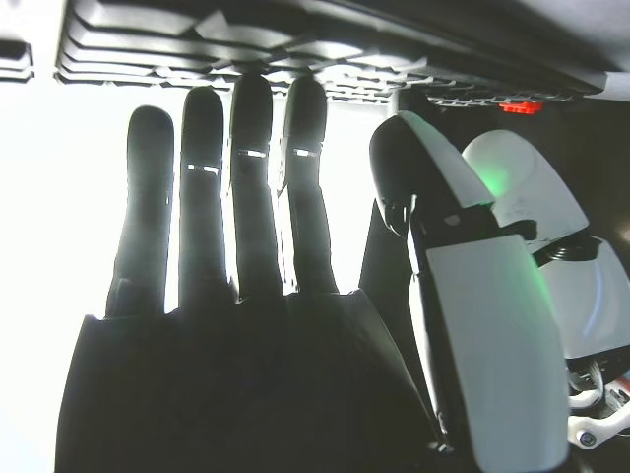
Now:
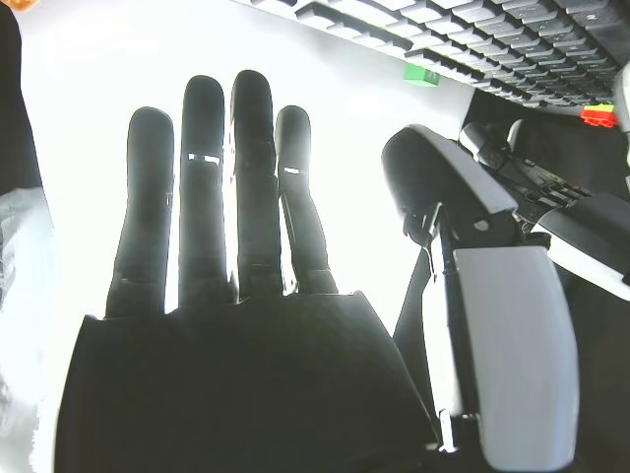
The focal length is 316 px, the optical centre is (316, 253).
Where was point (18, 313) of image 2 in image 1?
out of view
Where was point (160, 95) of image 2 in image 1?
[15, 155]
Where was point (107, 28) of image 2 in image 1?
out of view
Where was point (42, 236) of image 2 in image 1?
out of view
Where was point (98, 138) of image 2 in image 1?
out of view
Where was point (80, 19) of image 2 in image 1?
out of view
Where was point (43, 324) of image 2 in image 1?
out of view
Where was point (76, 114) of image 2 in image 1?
out of view
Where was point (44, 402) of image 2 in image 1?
out of view
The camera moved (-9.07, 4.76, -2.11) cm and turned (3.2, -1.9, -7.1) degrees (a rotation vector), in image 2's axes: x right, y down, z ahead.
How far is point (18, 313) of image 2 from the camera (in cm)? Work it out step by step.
Same point in image 1: out of view, so can't triangulate
Estimated depth ≈ 34.8 cm
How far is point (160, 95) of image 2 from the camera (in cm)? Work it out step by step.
Same point in image 1: (15, 155)
Lens distortion: too large to triangulate
Estimated depth ≈ 28.3 cm
